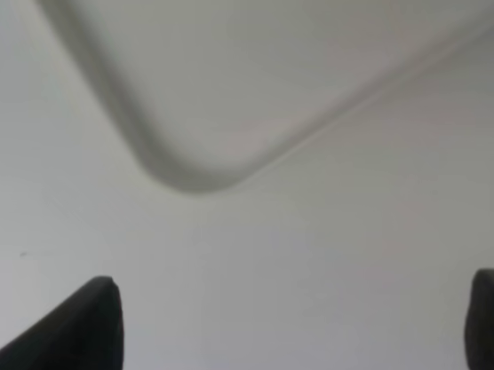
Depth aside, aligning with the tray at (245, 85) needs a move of 1 centimeter to the left and 2 centimeters up.
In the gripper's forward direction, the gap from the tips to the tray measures 11 centimeters.
